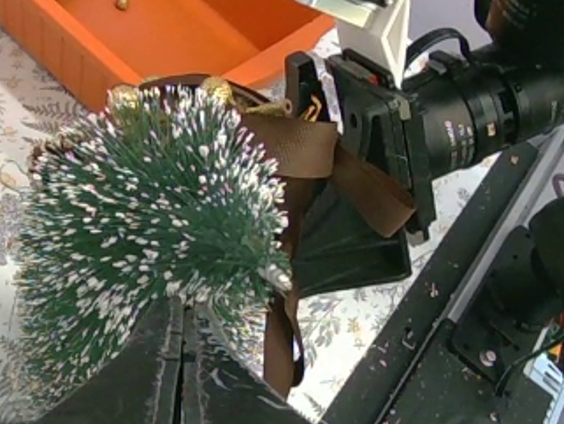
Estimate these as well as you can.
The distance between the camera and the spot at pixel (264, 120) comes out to 0.231 metres.
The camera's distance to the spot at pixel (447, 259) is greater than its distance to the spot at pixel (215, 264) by 0.568 metres.
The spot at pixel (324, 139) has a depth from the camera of 0.240 metres.
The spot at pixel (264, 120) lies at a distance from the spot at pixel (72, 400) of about 0.156 metres.
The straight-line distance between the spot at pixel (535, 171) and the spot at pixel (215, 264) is 0.773 metres.
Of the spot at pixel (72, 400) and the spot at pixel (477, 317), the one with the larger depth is the spot at pixel (477, 317).
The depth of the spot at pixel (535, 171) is 0.854 metres.
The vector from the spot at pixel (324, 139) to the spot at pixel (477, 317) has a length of 0.473 metres.
